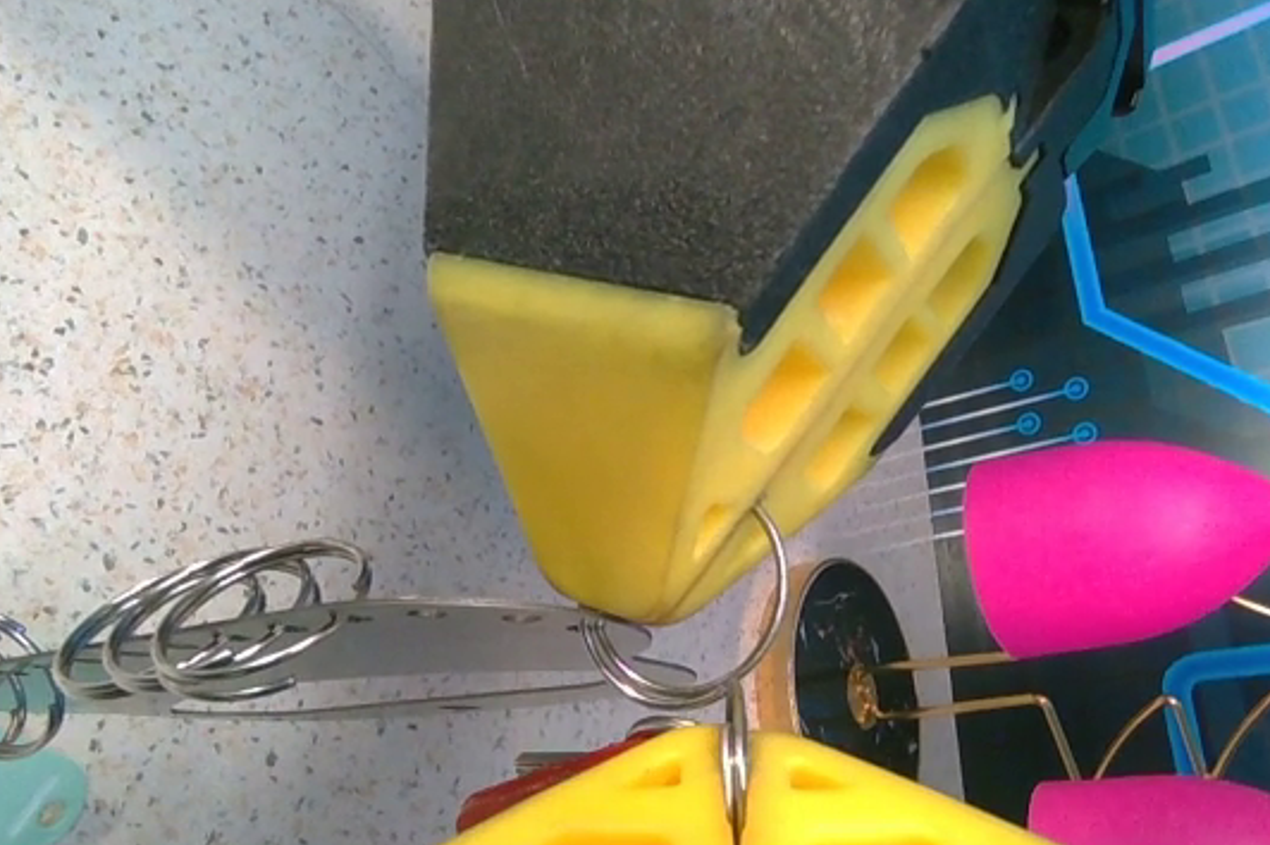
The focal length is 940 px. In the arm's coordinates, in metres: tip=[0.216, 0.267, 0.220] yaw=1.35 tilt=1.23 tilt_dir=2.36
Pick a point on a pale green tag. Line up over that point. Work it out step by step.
Pale green tag: pixel (13, 805)
Spot straight below the gripper: left of the picture
Error right in the picture ≈ 0.013 m
Error up in the picture ≈ 0.009 m
Picture right, in the arm's axes = (cos(yaw), sin(yaw)) = (cos(1.35), sin(1.35)) = (0.219, 0.976)
Picture up, in the arm's axes = (-sin(yaw), cos(yaw)) = (-0.976, 0.219)
Move = error right * picture right + error up * picture up = 0.013 * (0.219, 0.976) + 0.009 * (-0.976, 0.219) = (-0.006, 0.015) m
Target = tip + move = (0.216, 0.267) + (-0.006, 0.015) = (0.210, 0.282) m
Distance to move = sqrt((-0.006)^2 + 0.015^2) = 0.016 m
Lined up before the move (within 0.02 m)? 0.016 < 0.02, so yes
